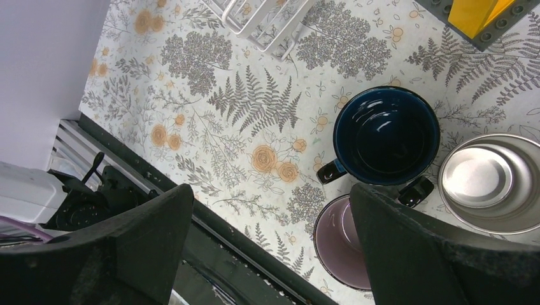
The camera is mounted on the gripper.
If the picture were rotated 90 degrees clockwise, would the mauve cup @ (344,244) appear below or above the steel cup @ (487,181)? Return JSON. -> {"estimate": "above"}
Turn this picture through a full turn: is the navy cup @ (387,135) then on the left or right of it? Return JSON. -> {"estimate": "right"}
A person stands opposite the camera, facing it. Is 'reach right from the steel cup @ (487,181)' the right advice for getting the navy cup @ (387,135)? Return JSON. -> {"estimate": "yes"}
